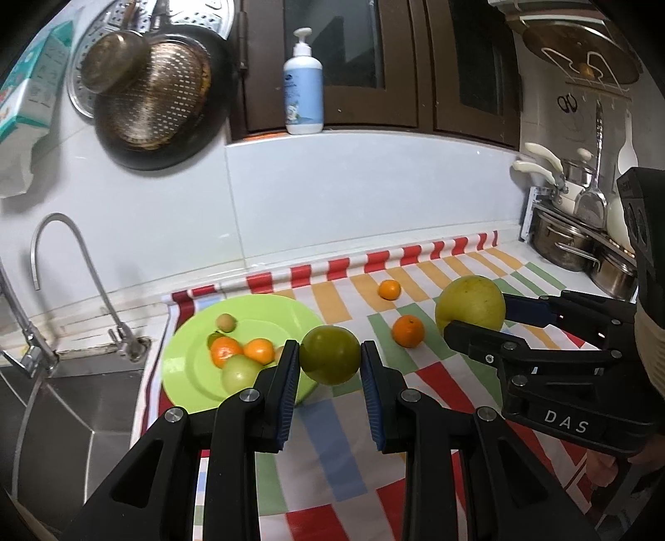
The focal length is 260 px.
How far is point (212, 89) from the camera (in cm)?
22.9
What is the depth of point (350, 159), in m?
0.374
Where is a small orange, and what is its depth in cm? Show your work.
Pixel: (407, 331)
Opposite edges: (397, 343), (420, 320)
Span in pixels = √((420 - 397)² + (343 - 320)²) = 33 px
True span ≈ 4.0 cm
Depth = focal length × true span / span in pixels = 260 × 4.0 / 33 = 31.5 cm
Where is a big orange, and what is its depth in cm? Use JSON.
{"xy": [225, 346], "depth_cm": 27.2}
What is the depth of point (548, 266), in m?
0.464
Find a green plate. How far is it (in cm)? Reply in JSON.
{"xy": [190, 378], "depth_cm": 26.3}
